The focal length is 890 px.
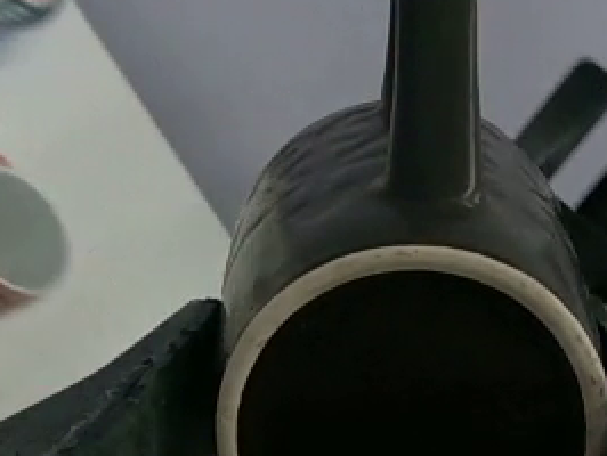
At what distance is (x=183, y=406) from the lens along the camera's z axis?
0.114 metres

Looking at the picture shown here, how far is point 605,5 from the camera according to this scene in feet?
2.209

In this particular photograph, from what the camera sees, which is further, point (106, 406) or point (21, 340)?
point (21, 340)

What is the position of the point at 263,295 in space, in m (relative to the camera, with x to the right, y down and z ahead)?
(-0.005, 0.008, 0.114)

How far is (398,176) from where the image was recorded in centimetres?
12.0

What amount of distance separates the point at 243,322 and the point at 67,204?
0.540 metres

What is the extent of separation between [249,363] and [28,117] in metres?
0.562

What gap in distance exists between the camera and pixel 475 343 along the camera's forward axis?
0.381ft

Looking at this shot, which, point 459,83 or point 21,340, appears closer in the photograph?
point 459,83

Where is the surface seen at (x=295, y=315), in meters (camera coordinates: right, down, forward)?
(-0.001, 0.011, 0.117)

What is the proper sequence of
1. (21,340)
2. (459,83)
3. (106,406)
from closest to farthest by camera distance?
(106,406)
(459,83)
(21,340)

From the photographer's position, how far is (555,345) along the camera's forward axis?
0.110m

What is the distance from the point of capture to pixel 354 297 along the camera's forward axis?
0.382 ft

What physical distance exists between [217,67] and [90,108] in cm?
12.9

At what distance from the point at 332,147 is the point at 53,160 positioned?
52.1 cm

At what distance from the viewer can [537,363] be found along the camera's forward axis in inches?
4.50

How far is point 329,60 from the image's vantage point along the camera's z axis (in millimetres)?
757

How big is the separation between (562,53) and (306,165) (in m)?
0.603

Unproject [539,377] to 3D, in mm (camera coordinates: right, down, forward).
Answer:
(31, 20, 115)

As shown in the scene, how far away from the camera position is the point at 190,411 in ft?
0.385

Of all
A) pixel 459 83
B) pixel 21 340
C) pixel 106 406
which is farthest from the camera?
pixel 21 340

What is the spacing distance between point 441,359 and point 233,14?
681mm
